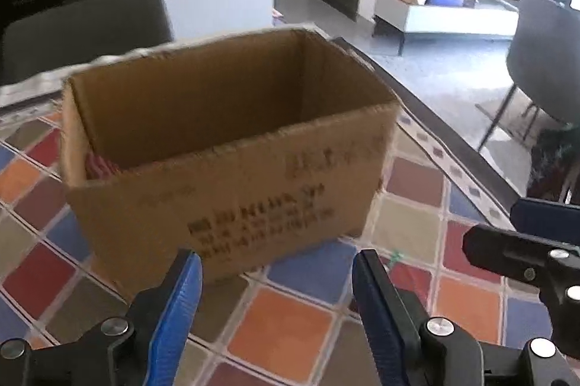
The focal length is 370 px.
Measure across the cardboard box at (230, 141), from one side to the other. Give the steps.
Real span ≈ 20.0 cm
Edge pixels: (203, 43), (264, 263)
Span in pixels = √((264 − 203)² + (263 − 43)²) = 228 px
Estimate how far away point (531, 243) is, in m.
0.104
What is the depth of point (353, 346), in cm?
25.9
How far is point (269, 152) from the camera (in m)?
0.220
